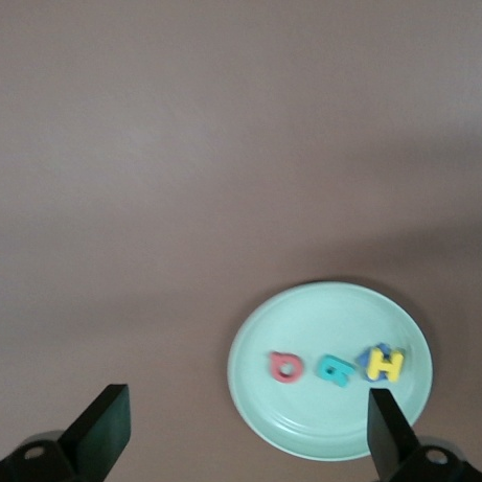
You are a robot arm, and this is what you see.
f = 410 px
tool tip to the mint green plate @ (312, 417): 12 inches
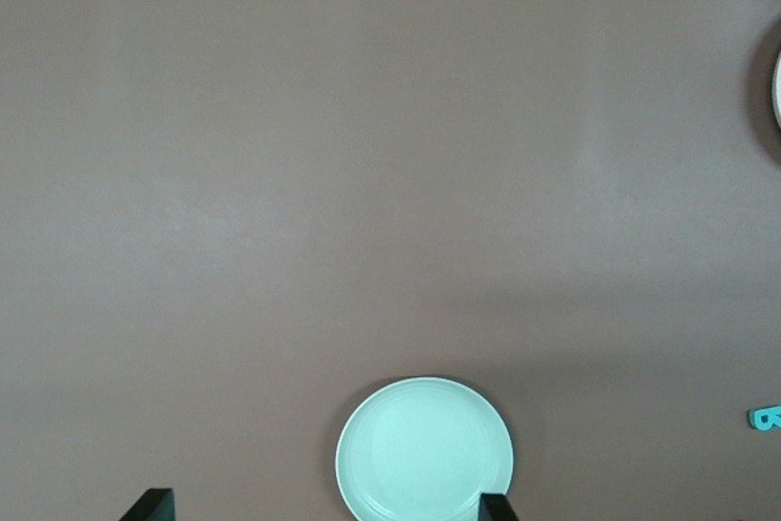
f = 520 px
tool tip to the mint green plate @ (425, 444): 18 inches
